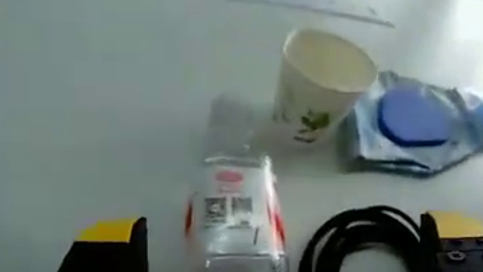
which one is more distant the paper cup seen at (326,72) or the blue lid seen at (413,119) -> the blue lid
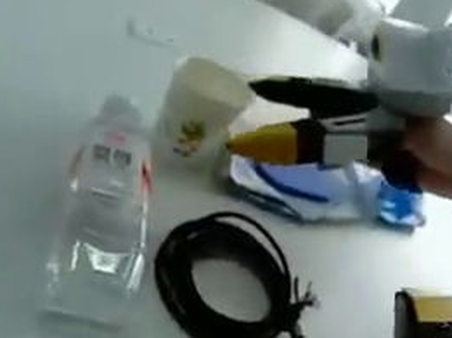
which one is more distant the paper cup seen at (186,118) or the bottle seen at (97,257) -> the paper cup
